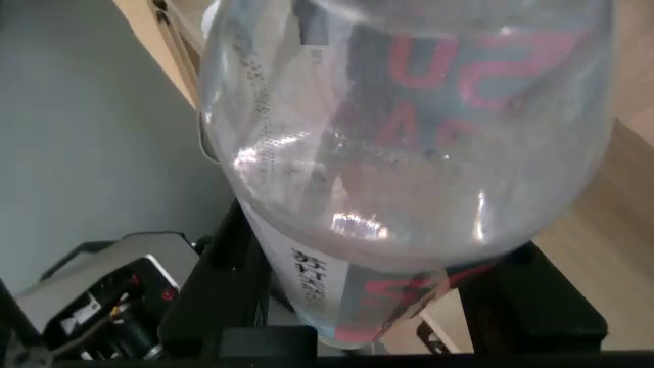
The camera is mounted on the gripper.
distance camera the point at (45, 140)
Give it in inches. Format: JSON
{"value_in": 45.2}
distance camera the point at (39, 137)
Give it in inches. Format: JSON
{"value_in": 45.4}
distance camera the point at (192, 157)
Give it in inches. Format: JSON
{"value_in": 45.0}
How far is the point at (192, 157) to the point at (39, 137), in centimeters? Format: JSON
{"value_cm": 54.6}
